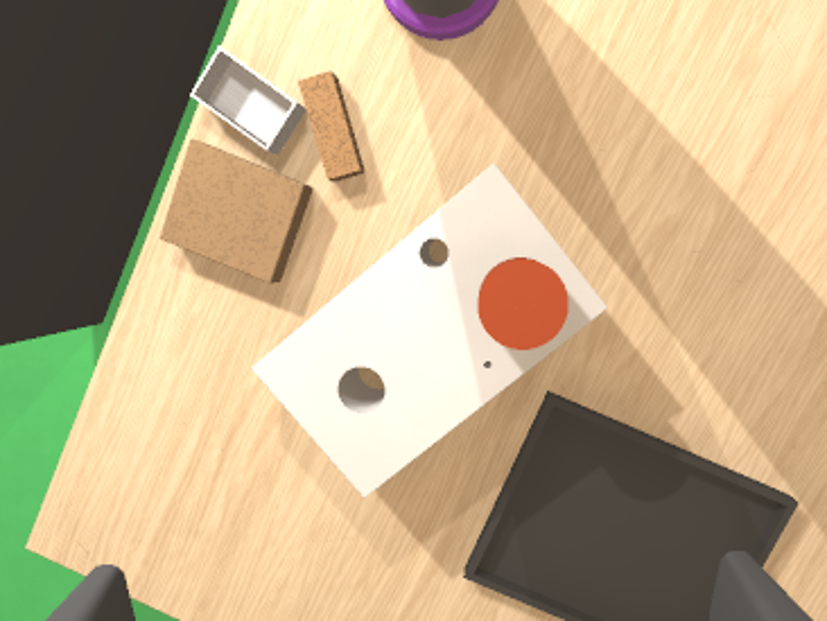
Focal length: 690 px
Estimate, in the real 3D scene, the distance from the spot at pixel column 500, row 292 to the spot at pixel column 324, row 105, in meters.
0.196
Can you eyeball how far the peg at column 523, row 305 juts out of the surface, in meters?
0.039
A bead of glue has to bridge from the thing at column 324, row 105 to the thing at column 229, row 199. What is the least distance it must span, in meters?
0.016
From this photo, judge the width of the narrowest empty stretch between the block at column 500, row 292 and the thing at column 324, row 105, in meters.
0.060
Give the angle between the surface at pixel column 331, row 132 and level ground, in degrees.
0
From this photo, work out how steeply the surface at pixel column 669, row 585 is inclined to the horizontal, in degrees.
0
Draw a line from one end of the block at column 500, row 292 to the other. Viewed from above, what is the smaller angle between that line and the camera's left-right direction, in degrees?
40
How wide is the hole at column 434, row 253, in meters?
0.019
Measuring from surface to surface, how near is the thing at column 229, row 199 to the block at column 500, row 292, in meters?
0.041
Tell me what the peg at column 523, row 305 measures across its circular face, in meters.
0.054
